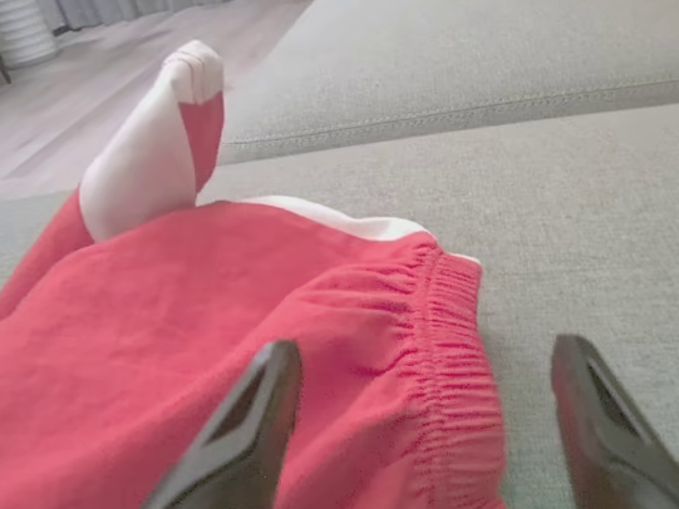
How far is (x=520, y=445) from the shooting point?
0.565 ft

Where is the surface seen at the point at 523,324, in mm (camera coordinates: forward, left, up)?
(213, -66, -25)

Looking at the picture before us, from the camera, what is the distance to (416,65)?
609 mm

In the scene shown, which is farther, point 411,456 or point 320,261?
point 320,261

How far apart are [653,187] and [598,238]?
5.4 cm

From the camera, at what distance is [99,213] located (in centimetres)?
18.3

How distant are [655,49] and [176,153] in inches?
20.06

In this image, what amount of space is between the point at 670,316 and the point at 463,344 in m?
0.099

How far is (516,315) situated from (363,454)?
0.109 metres

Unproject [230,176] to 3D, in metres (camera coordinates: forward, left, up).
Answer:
(0.411, 0.068, 0.049)

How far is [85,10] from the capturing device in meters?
3.904

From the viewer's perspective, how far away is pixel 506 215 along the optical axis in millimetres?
277

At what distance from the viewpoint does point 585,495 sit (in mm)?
79

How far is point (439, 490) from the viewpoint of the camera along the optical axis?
127 millimetres

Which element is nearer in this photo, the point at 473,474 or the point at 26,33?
the point at 473,474

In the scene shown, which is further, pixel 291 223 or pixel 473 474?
pixel 291 223

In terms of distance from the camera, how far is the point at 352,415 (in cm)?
13.1
